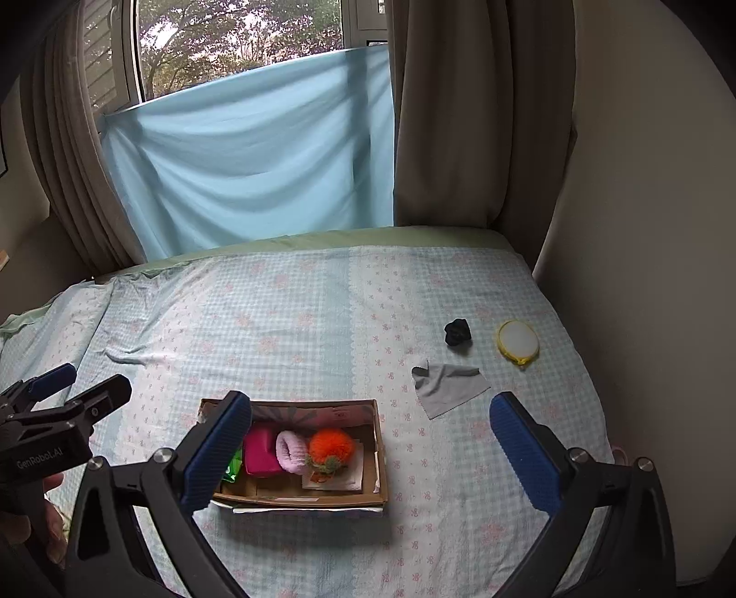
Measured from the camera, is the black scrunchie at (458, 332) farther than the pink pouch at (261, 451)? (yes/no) yes
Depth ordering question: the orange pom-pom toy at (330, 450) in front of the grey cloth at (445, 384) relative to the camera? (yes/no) yes
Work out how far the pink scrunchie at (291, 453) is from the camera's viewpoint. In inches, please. I'd say 16.6 in.
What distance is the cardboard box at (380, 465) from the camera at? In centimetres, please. It's 37.5 cm away.
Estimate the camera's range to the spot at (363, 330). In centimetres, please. Roughly 66.0 cm from the viewpoint.
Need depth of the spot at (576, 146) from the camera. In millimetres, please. I'd say 571 mm.
